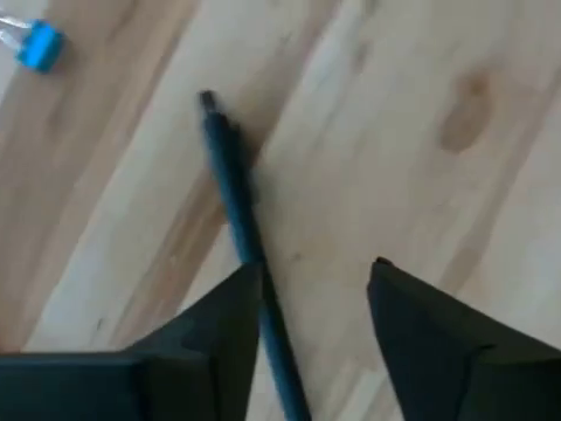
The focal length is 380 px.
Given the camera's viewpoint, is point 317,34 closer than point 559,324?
Yes

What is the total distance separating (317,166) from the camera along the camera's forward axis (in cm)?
13.9

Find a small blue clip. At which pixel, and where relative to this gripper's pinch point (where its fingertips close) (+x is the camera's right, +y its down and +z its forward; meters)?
[36,43], offset (-0.091, -0.074, 0.015)

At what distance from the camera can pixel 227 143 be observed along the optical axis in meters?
0.134

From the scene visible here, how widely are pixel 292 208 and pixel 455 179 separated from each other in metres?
0.064

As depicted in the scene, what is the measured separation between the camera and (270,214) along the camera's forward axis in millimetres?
140

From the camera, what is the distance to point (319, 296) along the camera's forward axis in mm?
145

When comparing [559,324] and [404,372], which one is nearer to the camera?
[404,372]

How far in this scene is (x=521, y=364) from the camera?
48 millimetres

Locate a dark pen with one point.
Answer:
[243, 228]

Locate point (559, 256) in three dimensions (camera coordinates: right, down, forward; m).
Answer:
(0.115, 0.019, 0.152)

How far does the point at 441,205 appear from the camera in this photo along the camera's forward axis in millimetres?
145

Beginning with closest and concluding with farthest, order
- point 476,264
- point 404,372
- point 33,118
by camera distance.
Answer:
point 404,372, point 33,118, point 476,264

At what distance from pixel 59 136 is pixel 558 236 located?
7.64 inches

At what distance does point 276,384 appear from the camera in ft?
0.479

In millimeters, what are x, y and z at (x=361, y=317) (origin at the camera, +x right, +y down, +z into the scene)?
(32, 42, 148)

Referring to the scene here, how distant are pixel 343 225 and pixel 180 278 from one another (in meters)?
0.063

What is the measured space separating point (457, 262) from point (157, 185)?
119 mm

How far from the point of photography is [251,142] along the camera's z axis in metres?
0.136
